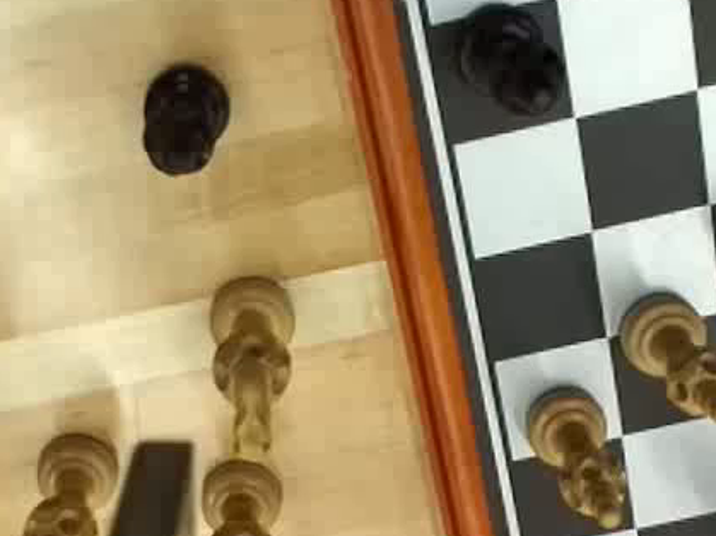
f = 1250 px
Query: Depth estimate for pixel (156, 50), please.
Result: It's about 16.2in away.
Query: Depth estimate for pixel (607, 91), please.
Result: It's about 16.0in away.
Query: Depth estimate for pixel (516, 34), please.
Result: It's about 15.0in away.
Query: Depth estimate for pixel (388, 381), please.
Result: It's about 18.0in away.
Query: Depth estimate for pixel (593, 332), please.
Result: It's about 17.1in away.
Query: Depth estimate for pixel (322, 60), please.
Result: It's about 16.3in away.
